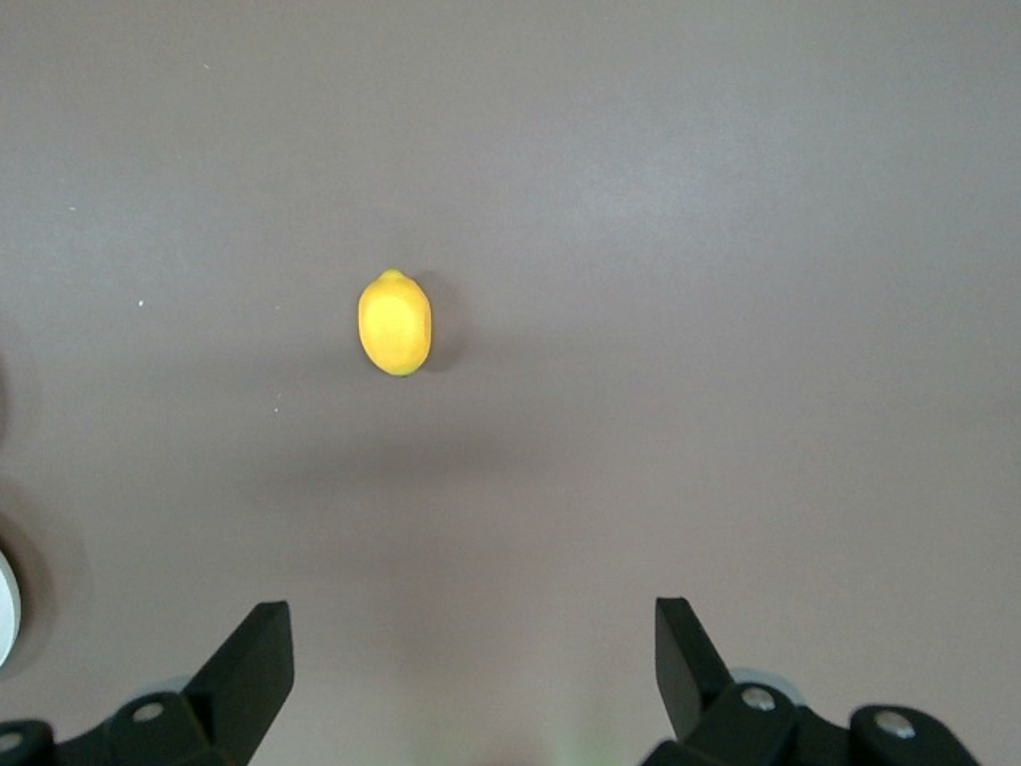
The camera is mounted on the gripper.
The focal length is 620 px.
<question>depth from camera for the lemon</question>
<answer>Seen from the camera, the lemon lies at a depth of 51.7 centimetres.</answer>
<question>Work out how long the lemon is.</question>
<answer>At its longest, the lemon measures roughly 8.9 centimetres.</answer>
<question>narrower than 3 centimetres, the lemon? (yes/no)</question>
<answer>No.</answer>
